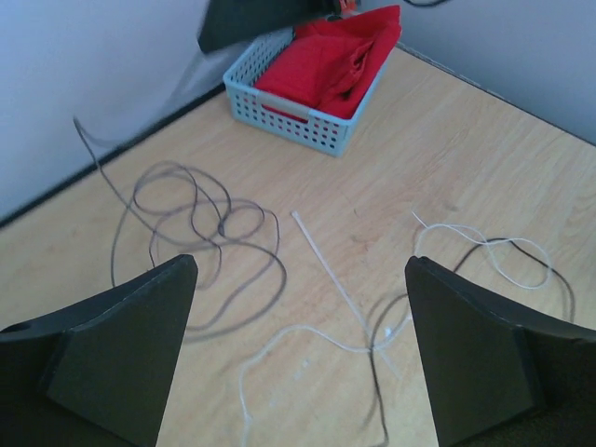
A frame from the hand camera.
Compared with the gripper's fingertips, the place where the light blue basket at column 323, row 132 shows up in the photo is higher.
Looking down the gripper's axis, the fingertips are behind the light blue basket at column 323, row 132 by 370 mm.
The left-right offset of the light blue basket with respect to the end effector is 44 mm right.
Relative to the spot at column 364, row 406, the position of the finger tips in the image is higher.
